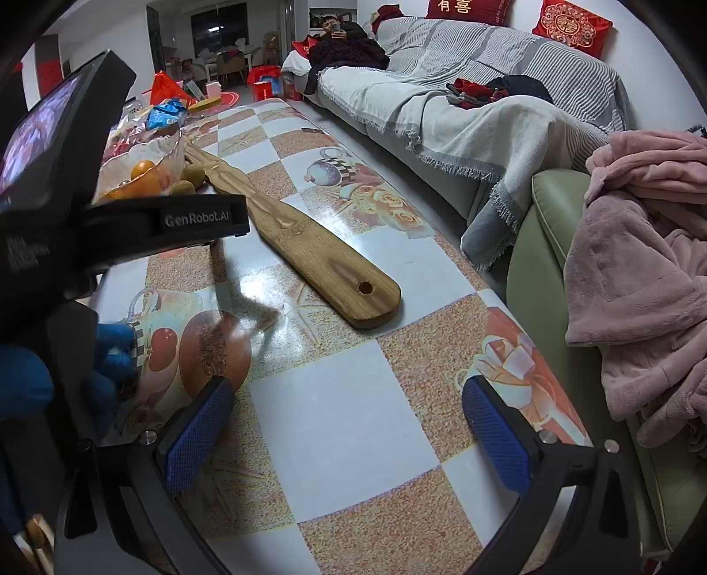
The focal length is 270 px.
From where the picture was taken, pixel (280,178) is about 0.207 m away.
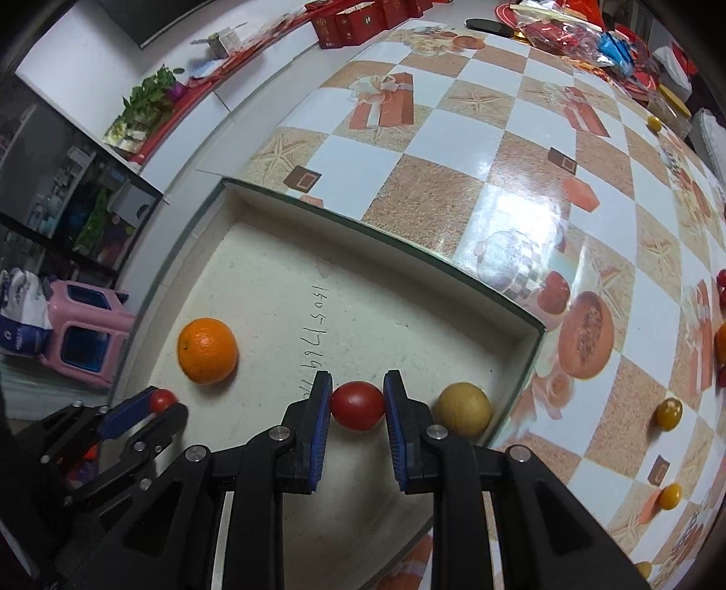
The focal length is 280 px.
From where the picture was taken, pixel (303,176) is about 0.187 m away.
